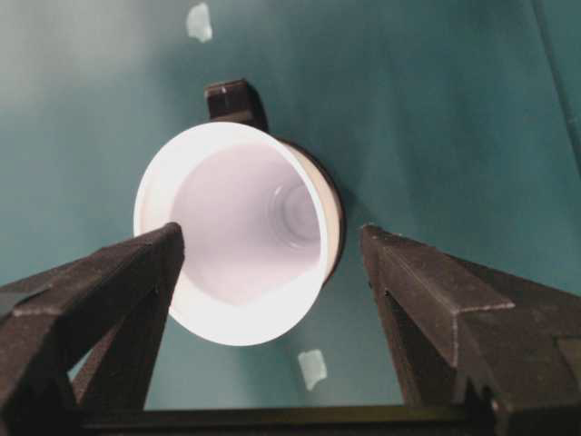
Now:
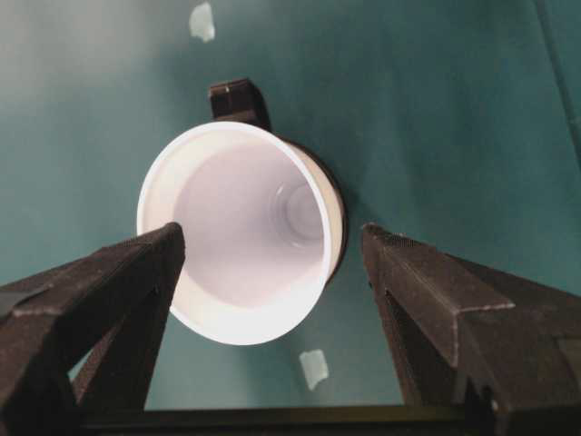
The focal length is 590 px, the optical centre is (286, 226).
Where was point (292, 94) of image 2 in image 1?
[290, 95]
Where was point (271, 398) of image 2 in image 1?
[270, 398]
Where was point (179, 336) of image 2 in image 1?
[178, 337]
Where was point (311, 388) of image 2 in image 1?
[310, 388]
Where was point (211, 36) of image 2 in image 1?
[209, 37]
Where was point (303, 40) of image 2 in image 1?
[301, 40]
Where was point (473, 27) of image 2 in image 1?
[471, 27]
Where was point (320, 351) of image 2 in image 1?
[318, 352]
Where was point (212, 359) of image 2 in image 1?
[211, 359]
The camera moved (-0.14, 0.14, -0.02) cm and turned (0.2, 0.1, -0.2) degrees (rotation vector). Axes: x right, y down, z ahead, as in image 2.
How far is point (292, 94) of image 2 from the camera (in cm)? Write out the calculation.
Match in image 1: (290, 95)
Lens distortion: small
Without the rotation = (290, 95) rotated by (-0.2, -0.1, 0.2) degrees = (289, 97)
Shift in x = 289 - 292 = -3 px, too small to triangulate
Depth ≈ 30.1 cm
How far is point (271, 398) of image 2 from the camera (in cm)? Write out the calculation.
Match in image 1: (270, 398)
Lens distortion: small
Without the rotation = (270, 398) rotated by (-0.2, -0.1, 0.2) degrees = (268, 400)
Shift in x = 268 - 271 = -3 px, too small to triangulate
Depth ≈ 31.4 cm
